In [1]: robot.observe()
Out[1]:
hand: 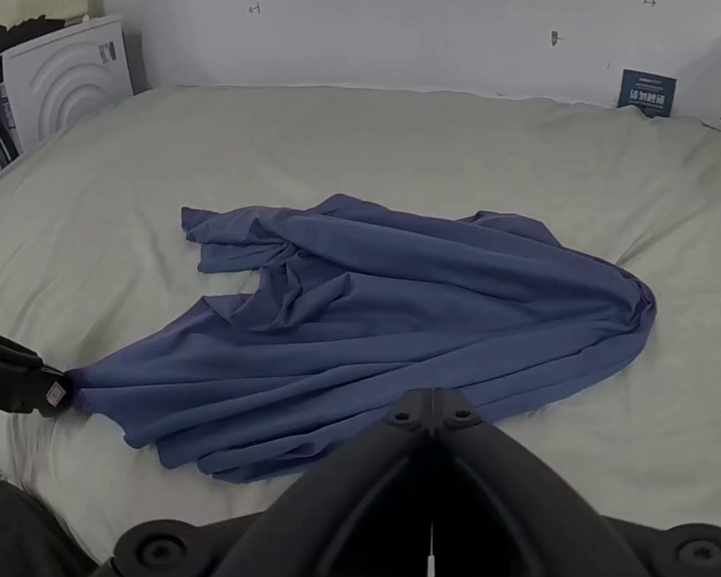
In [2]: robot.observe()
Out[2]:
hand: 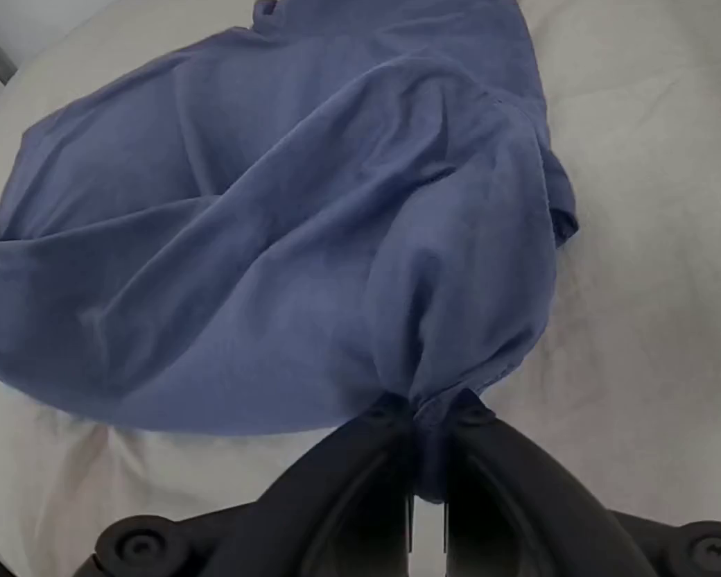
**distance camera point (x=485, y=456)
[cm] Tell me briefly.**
I'd say 7.7 cm.

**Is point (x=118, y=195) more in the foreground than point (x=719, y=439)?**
No

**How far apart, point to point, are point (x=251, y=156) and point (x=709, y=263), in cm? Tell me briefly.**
My estimate is 25.9 cm.

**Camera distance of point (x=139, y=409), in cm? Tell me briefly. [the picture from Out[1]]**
It's about 29.3 cm away.

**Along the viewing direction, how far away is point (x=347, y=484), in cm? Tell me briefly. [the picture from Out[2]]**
I'd estimate 7.4 cm.

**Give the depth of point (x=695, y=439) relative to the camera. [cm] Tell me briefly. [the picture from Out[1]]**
That's 22.9 cm.

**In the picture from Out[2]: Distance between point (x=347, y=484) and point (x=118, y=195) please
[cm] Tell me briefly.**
It's about 29.1 cm.

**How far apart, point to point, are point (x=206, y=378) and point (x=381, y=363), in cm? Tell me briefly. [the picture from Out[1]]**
It comes to 15.1 cm.

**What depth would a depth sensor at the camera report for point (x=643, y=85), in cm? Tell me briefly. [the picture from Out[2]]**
Roughly 15.7 cm.

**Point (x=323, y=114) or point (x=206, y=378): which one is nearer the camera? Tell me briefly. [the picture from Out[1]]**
I'd say point (x=206, y=378).

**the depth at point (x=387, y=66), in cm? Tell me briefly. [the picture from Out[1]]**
The depth is 109.3 cm.

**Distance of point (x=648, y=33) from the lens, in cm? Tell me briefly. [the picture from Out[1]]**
Looks like 73.4 cm.

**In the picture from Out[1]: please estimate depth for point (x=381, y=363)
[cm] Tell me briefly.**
33.2 cm.

